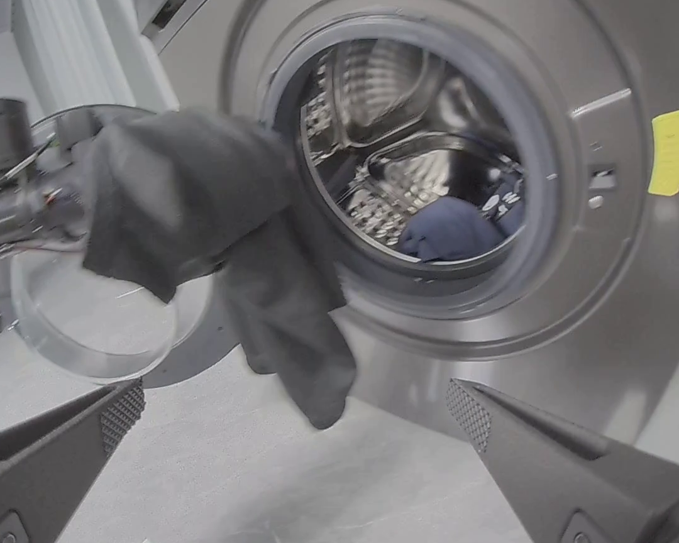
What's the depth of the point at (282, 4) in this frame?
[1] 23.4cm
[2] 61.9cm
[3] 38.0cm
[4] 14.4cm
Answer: 1
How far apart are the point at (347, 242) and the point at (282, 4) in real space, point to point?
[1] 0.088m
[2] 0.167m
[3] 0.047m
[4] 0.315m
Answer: 4
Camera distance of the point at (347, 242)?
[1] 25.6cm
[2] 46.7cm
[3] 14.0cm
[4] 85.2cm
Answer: 2
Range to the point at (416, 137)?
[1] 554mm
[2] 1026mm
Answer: 1
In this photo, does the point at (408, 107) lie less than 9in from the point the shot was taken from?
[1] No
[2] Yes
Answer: 1
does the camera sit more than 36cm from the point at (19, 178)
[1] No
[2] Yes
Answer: 1
